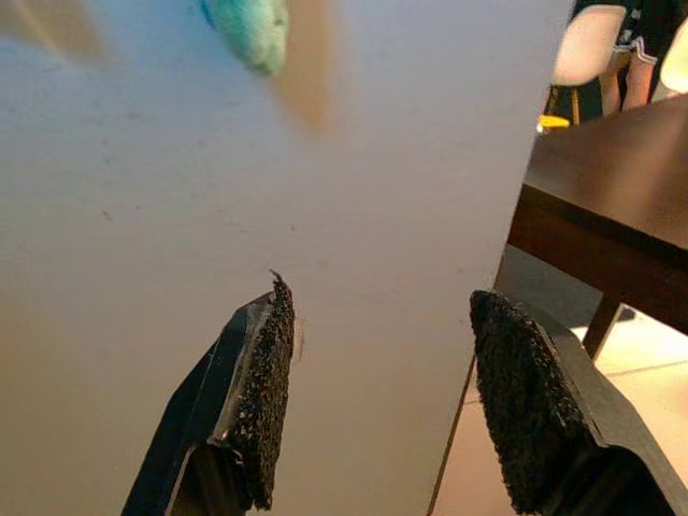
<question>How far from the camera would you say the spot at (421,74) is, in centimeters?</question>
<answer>34.7 cm</answer>
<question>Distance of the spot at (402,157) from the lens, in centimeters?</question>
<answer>37.7 cm</answer>
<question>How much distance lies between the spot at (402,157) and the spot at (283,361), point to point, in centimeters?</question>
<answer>30.6 cm</answer>
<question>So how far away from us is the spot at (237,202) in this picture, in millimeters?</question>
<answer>373 mm</answer>
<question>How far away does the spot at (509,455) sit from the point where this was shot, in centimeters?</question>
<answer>8.6 cm</answer>
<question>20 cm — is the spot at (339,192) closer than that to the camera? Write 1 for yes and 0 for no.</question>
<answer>0</answer>
